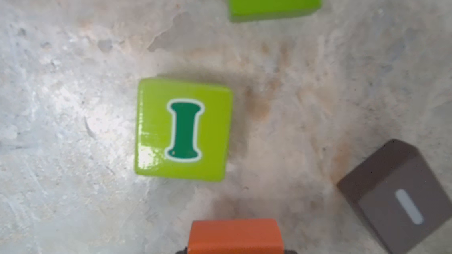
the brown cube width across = 30 millimetres
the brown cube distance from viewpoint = 97 millimetres
